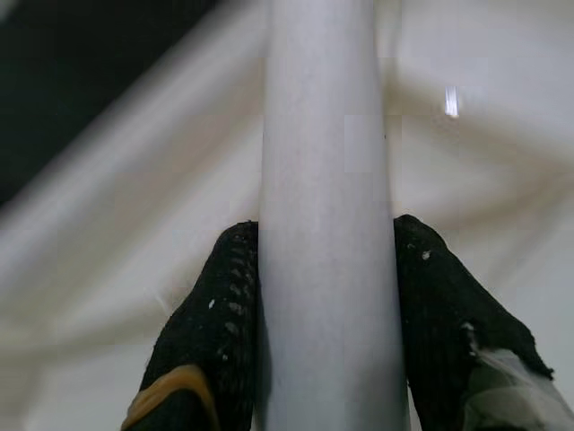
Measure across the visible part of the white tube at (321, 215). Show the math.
Actual size: about 2.9 cm
Endpoints: (260, 215), (390, 215)
Size in pixels = 390 - 260 = 130 px
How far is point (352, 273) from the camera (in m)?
0.070
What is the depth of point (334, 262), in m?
0.070
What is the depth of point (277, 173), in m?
0.082
